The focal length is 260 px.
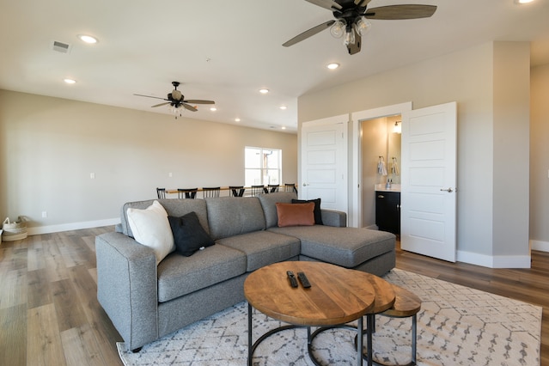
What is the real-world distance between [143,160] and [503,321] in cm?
687

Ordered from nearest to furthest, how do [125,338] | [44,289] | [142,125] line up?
[125,338], [44,289], [142,125]

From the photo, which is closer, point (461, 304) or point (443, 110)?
point (461, 304)

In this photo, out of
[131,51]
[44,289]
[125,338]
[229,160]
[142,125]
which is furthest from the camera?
[229,160]

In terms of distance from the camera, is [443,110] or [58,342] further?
[443,110]

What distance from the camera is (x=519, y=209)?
10.5 ft

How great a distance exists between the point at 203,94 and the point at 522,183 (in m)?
5.17

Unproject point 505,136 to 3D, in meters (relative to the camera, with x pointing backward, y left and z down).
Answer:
(-3.18, -2.84, -0.57)

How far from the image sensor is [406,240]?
3.85 meters

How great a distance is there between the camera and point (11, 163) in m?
4.81

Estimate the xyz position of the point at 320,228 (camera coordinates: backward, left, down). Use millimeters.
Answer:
(-3149, -553, 549)

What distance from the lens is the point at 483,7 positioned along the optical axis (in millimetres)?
2493

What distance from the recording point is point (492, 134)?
3.18 meters

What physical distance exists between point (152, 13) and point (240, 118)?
4894 mm

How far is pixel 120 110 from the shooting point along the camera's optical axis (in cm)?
604

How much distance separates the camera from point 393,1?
2.42 meters

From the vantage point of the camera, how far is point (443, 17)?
265 centimetres

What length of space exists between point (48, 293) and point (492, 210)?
5.04m

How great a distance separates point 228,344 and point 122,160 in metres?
5.64

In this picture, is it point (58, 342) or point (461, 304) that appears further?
point (461, 304)

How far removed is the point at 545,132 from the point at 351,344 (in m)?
4.46

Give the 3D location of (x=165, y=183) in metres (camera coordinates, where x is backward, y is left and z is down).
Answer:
(-6.82, 2.87, 0.01)

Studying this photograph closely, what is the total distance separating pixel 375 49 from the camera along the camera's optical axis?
3.32 metres
